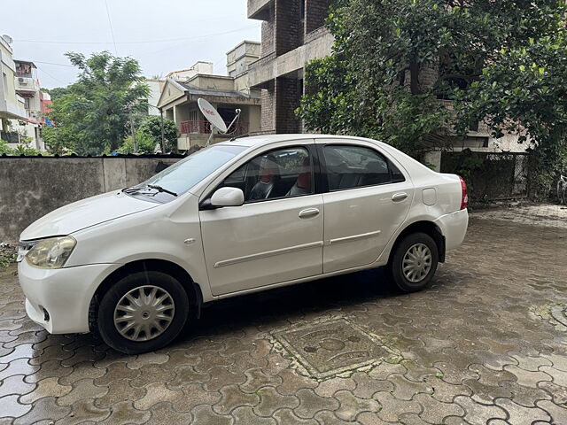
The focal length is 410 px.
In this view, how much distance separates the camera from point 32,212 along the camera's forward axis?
589 cm

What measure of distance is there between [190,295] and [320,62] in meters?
7.41

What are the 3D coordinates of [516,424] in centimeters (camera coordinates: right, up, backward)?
(134, -122, -233)

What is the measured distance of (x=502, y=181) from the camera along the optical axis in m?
11.0

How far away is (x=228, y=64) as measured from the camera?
1302 inches

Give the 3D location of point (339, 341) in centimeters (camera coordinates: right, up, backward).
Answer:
(46, -105, -330)

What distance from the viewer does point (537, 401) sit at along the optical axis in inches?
100

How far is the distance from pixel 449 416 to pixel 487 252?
14.3 ft

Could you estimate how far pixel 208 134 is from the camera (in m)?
25.0

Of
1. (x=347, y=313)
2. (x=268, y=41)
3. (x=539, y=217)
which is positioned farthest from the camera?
(x=268, y=41)

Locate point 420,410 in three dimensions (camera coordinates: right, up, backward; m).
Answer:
(0.83, -1.20, -2.46)

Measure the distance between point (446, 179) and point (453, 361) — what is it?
2.13 m

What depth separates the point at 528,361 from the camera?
3006 mm

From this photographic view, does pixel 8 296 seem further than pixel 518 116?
No

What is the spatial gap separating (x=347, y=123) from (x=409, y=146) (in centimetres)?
133

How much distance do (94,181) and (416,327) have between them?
5057mm

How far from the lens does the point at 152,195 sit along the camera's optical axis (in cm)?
346

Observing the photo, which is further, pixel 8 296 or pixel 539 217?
pixel 539 217

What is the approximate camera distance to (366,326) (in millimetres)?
3576

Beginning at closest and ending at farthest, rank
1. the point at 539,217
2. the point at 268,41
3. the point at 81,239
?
the point at 81,239 < the point at 539,217 < the point at 268,41

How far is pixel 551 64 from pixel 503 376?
6.24m

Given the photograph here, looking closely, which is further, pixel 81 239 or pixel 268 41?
pixel 268 41

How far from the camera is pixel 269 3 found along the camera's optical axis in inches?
615
